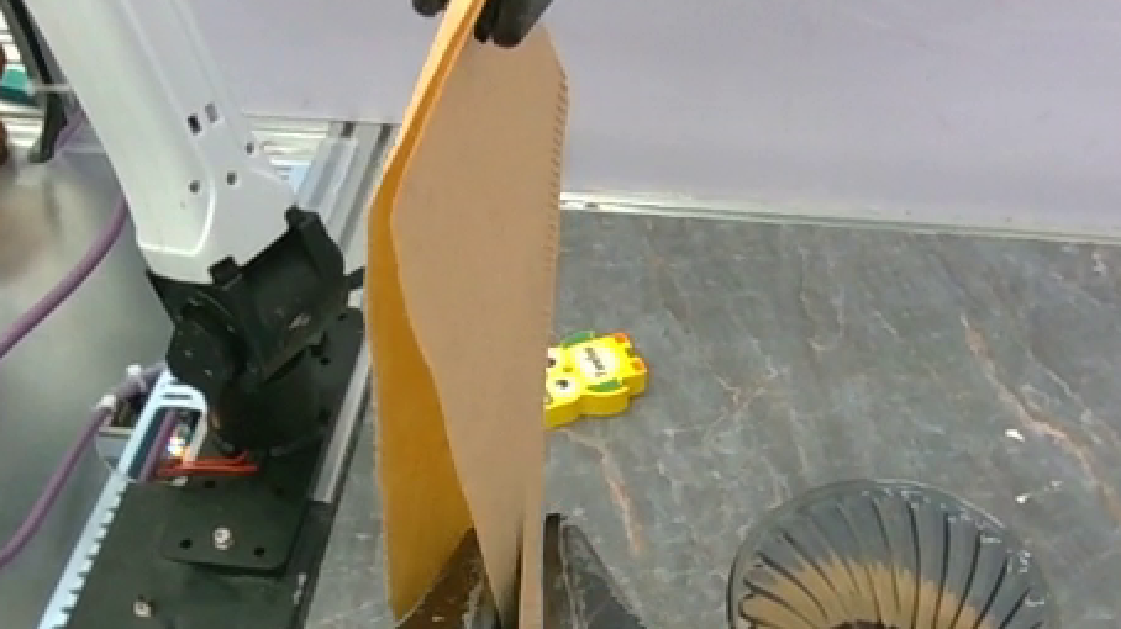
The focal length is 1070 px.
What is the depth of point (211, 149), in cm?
46.1
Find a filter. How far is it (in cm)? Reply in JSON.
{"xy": [892, 625], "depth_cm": 42.0}
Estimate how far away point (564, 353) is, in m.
0.638
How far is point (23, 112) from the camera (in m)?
0.837
